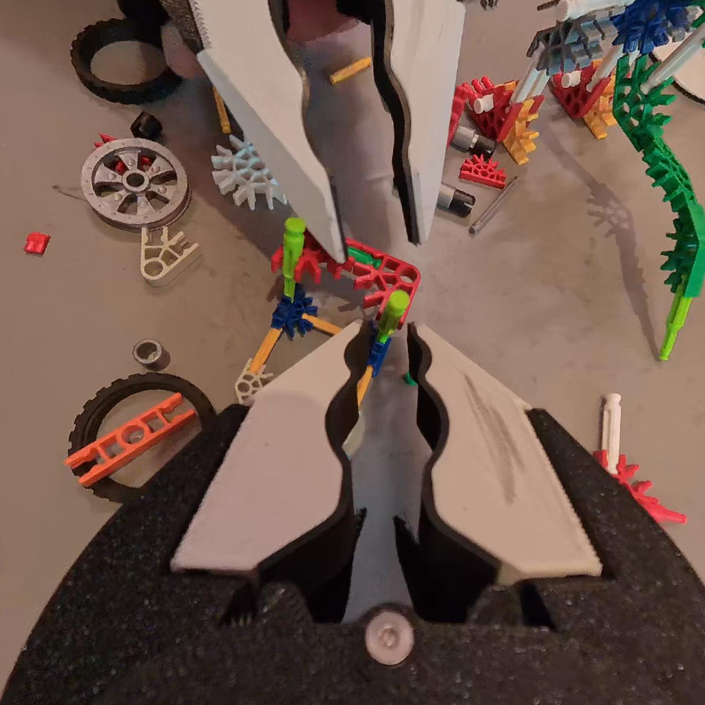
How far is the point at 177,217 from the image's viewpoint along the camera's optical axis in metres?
0.183

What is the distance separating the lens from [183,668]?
0.160 feet

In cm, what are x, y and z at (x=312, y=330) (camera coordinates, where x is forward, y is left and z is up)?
(17.0, 1.5, 0.8)

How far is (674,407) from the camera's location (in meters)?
0.167

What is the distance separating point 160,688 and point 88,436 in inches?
4.72

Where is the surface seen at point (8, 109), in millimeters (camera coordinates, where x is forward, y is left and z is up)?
(198, 143, 101)

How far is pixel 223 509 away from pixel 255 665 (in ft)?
0.092

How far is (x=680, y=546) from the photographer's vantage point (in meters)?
0.147

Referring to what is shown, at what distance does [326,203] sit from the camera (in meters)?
0.129

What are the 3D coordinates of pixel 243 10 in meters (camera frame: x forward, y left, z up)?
(0.113, 0.026, 0.085)

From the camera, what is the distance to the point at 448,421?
9.0 cm

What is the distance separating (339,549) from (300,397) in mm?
38

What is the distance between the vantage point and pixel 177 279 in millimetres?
175

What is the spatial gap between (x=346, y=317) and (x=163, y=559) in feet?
0.395

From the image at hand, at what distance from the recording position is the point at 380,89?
0.130 m

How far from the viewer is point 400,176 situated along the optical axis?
0.132 m
